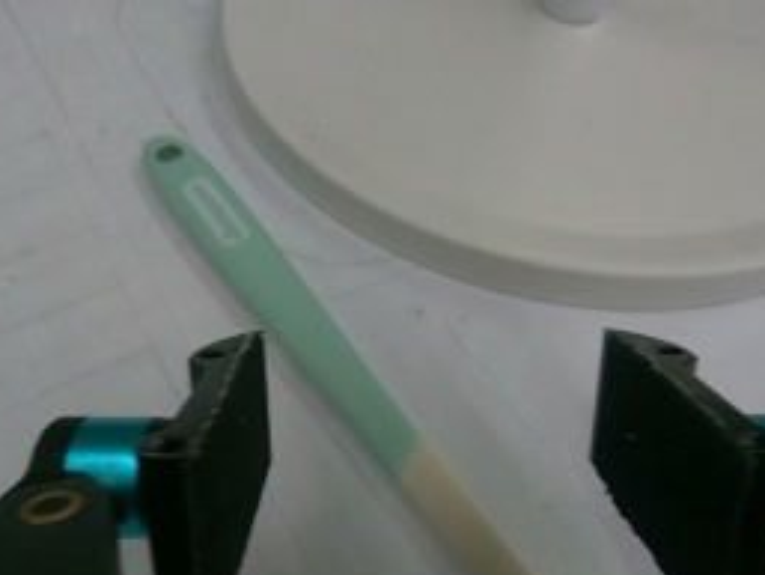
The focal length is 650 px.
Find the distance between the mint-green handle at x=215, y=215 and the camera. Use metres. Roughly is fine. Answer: 0.16 metres.
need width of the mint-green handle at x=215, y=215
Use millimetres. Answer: 12 millimetres.
